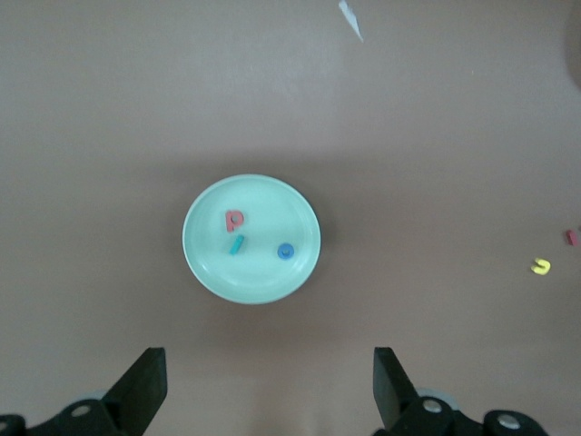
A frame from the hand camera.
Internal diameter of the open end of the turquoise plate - 18.7 cm
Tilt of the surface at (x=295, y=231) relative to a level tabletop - 7°
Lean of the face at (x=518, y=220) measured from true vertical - 90°
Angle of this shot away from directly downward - 17°
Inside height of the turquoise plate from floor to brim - 2.2 cm
